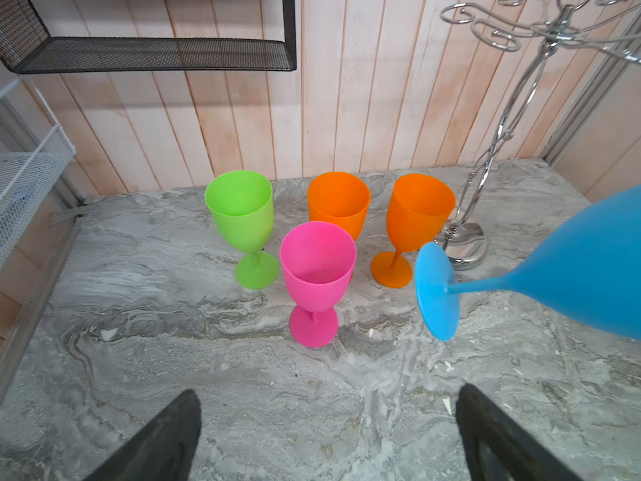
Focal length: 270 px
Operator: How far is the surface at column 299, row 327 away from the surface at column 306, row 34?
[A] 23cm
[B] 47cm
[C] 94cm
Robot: B
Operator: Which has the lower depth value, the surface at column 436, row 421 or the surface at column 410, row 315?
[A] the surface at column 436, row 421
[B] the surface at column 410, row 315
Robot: A
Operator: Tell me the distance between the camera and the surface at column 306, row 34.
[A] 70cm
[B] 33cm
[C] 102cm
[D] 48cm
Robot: D
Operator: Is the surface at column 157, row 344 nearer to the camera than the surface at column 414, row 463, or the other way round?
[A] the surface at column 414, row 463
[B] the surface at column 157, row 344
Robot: A
